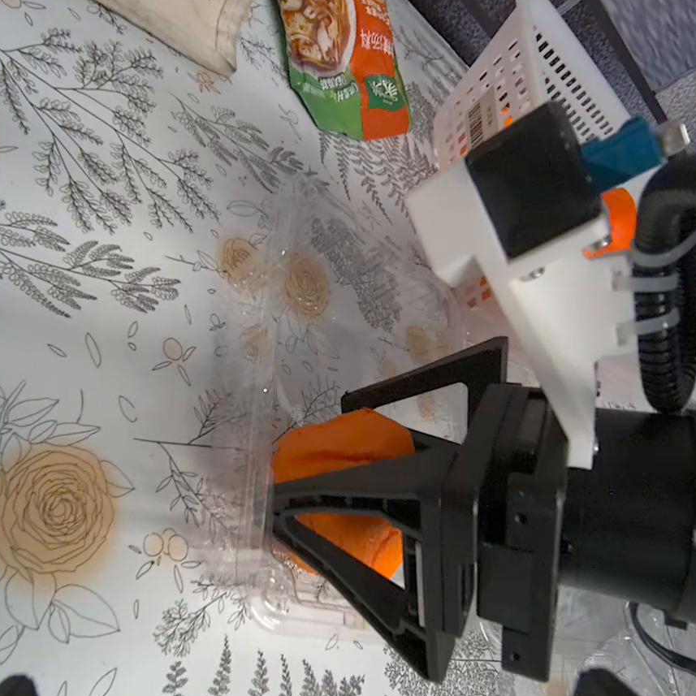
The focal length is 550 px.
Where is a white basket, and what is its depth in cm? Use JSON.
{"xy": [532, 68], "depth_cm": 34.0}
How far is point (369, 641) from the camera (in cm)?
27.0
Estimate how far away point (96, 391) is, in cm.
20.7
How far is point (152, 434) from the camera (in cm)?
21.8
